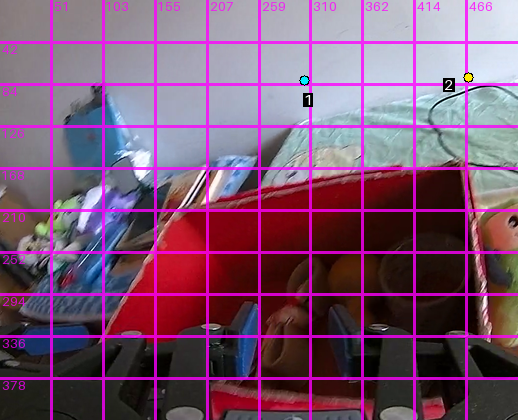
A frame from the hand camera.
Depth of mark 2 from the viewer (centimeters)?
About 55.5 cm
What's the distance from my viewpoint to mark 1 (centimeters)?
About 68.8 cm
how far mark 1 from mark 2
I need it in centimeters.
About 32.0 cm
